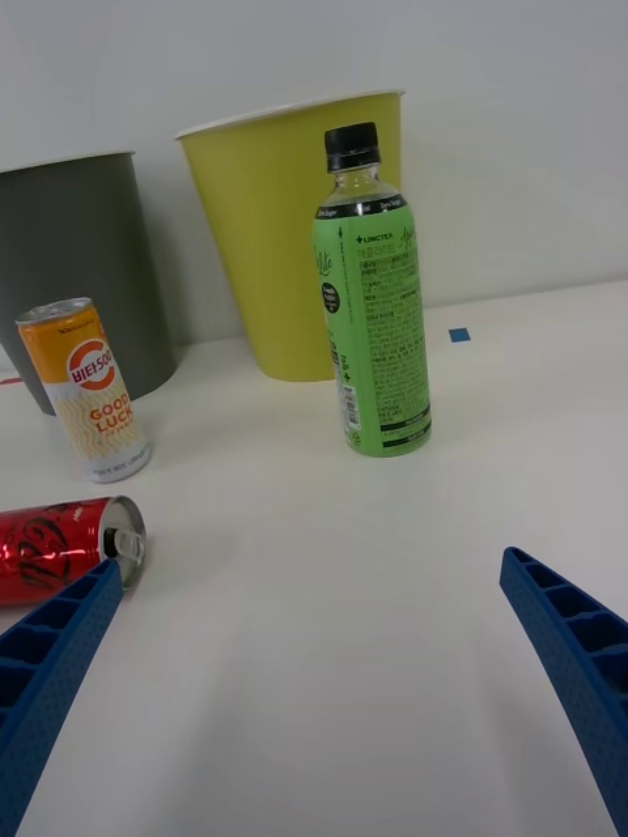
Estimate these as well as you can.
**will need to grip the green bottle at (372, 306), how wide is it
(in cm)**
about 6.1 cm

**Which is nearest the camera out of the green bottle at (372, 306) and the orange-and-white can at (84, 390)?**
the green bottle

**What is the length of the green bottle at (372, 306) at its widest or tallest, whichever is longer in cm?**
about 20.6 cm

